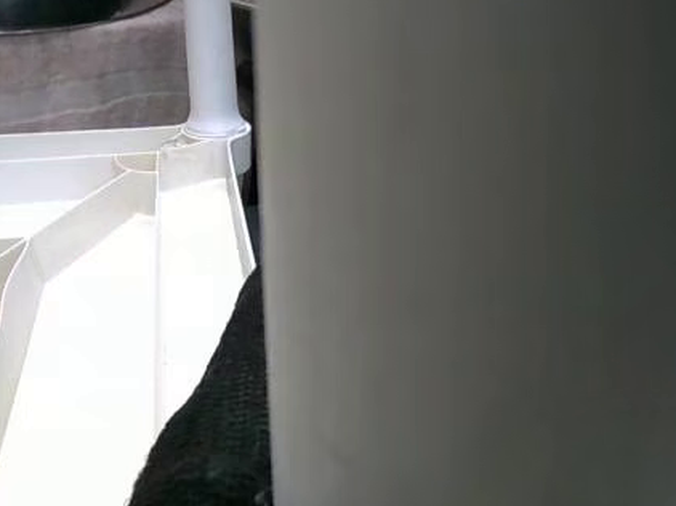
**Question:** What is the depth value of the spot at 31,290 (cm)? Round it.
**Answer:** 35 centimeters

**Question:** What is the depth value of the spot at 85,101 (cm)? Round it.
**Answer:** 86 centimeters

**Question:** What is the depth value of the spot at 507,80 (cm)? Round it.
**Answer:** 5 centimeters

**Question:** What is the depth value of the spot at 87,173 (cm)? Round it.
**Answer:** 44 centimeters

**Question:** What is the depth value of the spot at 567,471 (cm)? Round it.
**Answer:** 6 centimeters

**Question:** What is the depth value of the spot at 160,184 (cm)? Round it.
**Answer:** 43 centimeters

